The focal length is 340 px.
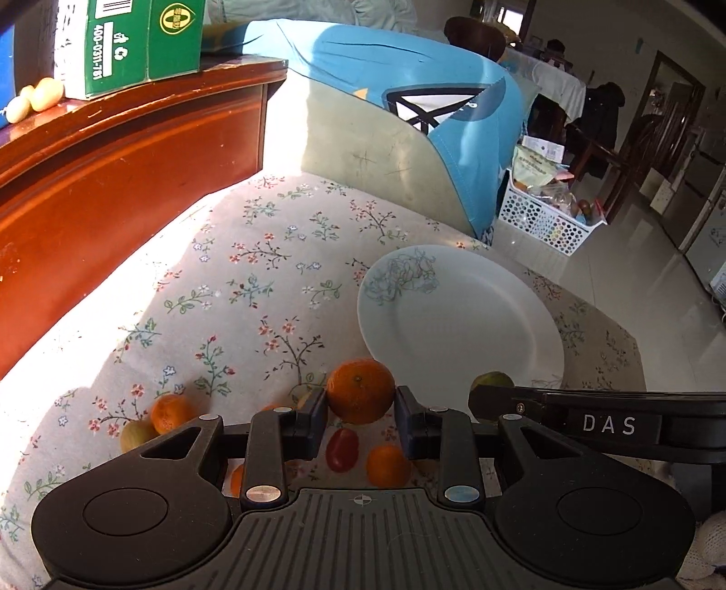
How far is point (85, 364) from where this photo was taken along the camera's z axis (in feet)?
0.668

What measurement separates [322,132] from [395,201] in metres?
0.136

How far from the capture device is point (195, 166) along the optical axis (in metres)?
0.328

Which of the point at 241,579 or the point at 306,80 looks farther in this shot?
the point at 306,80

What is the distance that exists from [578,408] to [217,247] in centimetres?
33.1

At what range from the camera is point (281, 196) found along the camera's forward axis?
397 millimetres

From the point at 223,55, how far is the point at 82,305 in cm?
38.6

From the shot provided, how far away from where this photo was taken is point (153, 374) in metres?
0.218

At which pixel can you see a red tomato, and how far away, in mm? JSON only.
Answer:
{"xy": [340, 449], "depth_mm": 199}

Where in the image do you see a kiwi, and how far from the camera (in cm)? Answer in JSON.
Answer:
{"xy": [136, 435], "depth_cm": 16.5}

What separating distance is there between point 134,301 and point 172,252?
0.069 metres

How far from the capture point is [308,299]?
0.296 metres

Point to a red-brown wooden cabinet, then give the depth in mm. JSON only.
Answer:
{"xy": [113, 182], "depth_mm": 233}

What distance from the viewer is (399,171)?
1.295 feet

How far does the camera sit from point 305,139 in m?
0.412

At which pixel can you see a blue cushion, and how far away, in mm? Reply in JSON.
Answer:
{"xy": [409, 113], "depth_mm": 337}

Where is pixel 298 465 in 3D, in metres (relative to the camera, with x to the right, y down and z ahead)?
(-0.042, 0.098, 0.200)

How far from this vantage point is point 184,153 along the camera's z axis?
0.991ft

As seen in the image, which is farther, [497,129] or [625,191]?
[625,191]

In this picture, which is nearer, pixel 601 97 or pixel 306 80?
pixel 306 80

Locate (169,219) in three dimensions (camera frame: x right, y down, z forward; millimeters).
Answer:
(-220, -107, 329)

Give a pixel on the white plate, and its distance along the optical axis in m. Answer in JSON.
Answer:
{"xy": [458, 317], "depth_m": 0.310}
